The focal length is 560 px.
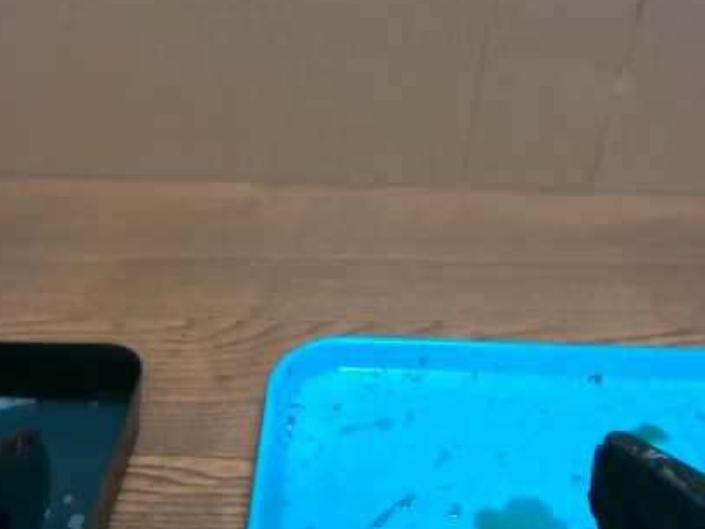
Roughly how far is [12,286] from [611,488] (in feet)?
1.438

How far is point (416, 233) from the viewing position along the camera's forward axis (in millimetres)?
525

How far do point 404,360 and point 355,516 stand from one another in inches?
4.41

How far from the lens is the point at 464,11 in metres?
0.536

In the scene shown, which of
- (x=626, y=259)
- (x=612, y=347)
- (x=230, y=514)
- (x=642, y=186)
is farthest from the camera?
(x=642, y=186)

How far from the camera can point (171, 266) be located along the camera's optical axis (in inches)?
17.68

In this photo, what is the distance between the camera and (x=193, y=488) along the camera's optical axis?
0.902ft

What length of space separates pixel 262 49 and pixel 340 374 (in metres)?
0.351

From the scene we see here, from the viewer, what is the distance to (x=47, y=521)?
9.80 inches

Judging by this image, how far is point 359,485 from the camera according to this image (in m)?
0.280

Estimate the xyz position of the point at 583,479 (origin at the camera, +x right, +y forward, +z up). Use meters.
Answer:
(0.117, 0.293, -0.110)

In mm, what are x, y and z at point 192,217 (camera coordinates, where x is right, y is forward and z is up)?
(-154, 527, 45)

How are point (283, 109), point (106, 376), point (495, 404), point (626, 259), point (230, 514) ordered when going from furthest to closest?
point (283, 109)
point (626, 259)
point (495, 404)
point (106, 376)
point (230, 514)

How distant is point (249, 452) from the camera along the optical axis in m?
0.296

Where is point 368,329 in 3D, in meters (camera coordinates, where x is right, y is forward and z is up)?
(0.010, 0.396, -0.046)

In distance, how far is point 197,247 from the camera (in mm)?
479

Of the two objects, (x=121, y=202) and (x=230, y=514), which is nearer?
(x=230, y=514)

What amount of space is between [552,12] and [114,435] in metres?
0.522

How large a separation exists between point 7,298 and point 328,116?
0.343 metres

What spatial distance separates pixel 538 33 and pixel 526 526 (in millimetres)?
458

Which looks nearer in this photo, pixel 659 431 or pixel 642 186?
pixel 659 431

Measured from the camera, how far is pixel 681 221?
57.9 cm

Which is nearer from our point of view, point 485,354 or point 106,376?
point 106,376
